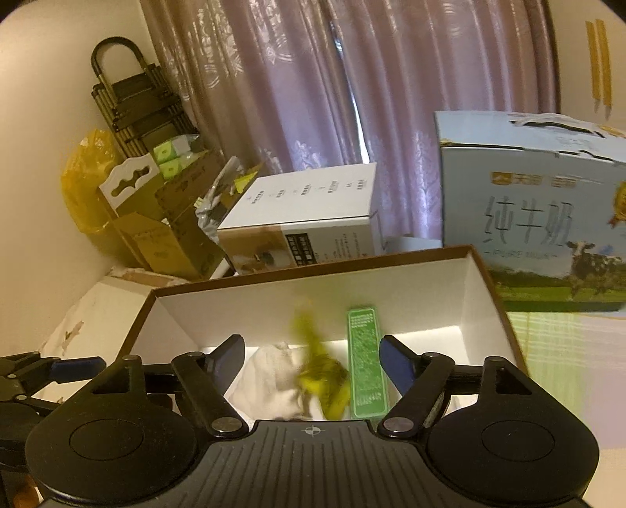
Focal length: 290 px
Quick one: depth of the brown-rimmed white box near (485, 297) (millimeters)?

approximately 206 mm

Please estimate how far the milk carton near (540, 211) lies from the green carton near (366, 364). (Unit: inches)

approximately 8.2 in

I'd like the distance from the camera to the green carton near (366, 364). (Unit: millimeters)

approximately 241 mm

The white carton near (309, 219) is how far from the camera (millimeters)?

approximately 294 mm

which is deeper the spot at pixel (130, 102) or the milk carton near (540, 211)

the spot at pixel (130, 102)

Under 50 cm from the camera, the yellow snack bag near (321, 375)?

yep

